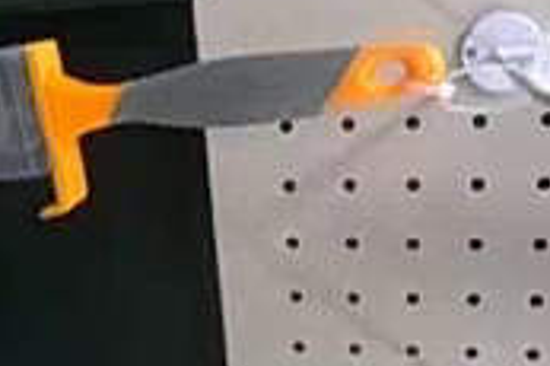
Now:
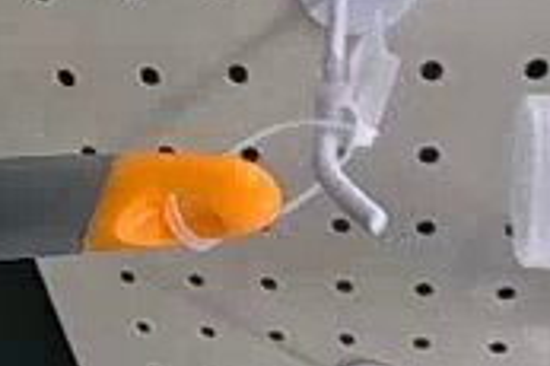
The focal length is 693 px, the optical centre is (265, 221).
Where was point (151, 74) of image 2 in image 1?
[349, 122]
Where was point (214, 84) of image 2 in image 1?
[395, 129]
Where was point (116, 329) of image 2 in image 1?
[275, 350]
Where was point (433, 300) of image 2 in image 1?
[544, 311]
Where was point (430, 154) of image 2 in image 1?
[545, 182]
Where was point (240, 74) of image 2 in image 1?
[414, 123]
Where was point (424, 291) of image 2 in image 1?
[536, 302]
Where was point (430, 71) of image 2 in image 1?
[547, 120]
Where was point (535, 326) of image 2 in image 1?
out of view
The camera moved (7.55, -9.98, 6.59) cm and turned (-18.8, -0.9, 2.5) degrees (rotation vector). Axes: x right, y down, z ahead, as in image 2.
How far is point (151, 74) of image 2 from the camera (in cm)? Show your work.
In image 1: (349, 122)
Lens distortion: small
Corrected for the turn = (349, 122) rotated by (18.8, 0.9, -2.5) degrees = (360, -136)
Disparity in y = -136 - 74 = -210 px
Pixels from centre = -136 - 221 = -357 px
Depth = (focal length * move down - pixels from centre * move ahead) / disparity = (693 * (-9.98) - (-357) * 6.59) / (-210) = (-6916.14 - (-2352.63)) / (-210) = -4563.51 / (-210) = 21.7 cm
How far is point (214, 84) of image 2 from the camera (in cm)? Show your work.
In image 1: (395, 129)
Lens distortion: small
Corrected for the turn = (395, 129) rotated by (18.8, 0.9, -2.5) degrees = (411, -130)
Disparity in y = -130 - 84 = -214 px
Pixels from centre = -130 - 221 = -351 px
Depth = (focal length * move down - pixels from centre * move ahead) / disparity = (693 * (-9.98) - (-351) * 6.59) / (-214) = (-6916.14 - (-2313.09)) / (-214) = -4603.05 / (-214) = 21.5 cm
